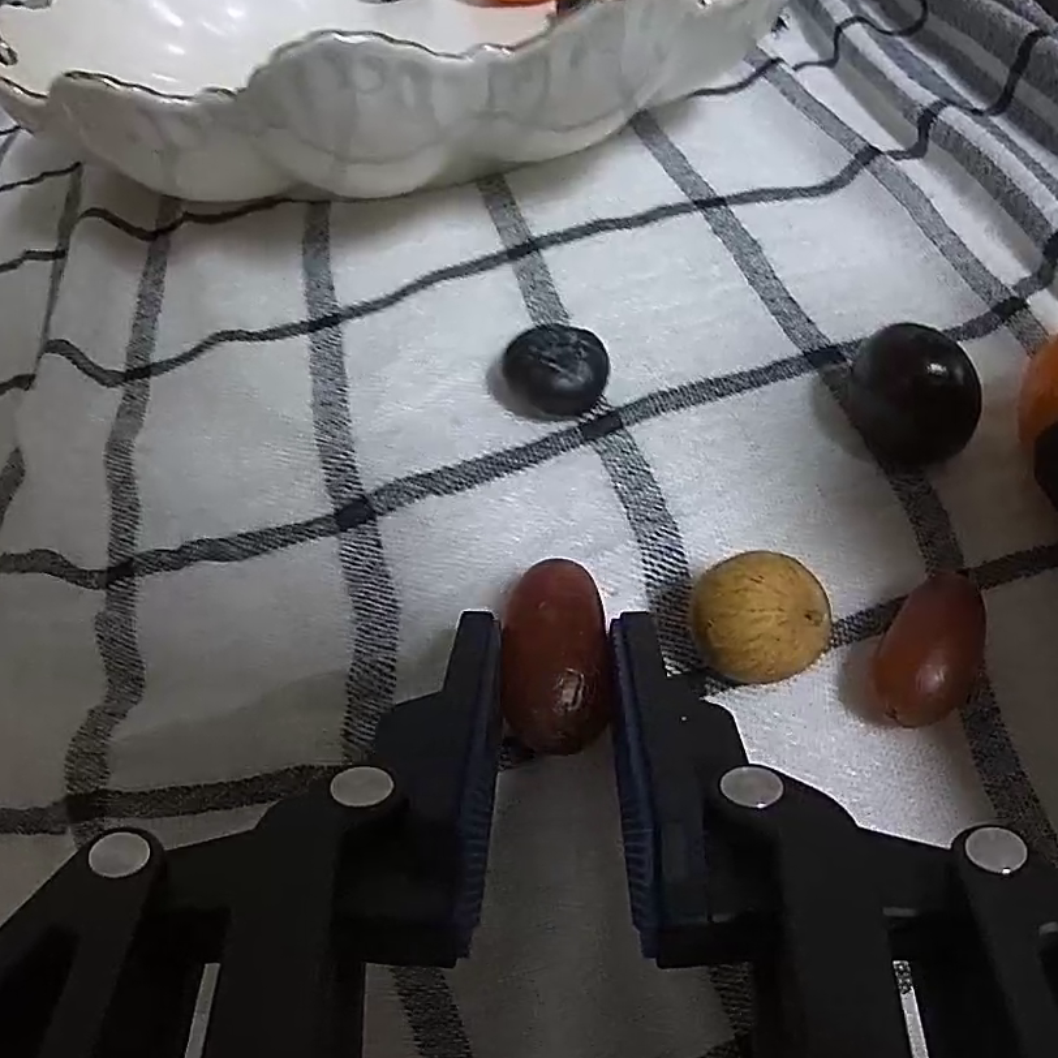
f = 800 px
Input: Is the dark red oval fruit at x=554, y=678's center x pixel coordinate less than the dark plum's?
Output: Yes.
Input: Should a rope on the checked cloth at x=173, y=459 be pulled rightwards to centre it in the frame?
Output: Yes.
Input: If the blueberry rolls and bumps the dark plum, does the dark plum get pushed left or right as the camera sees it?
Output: Right.
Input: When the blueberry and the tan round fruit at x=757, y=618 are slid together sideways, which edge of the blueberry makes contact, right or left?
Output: Right.
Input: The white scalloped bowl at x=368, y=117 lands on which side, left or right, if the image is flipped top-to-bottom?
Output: Left.
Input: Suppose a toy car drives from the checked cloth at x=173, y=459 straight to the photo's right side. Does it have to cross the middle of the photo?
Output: Yes.
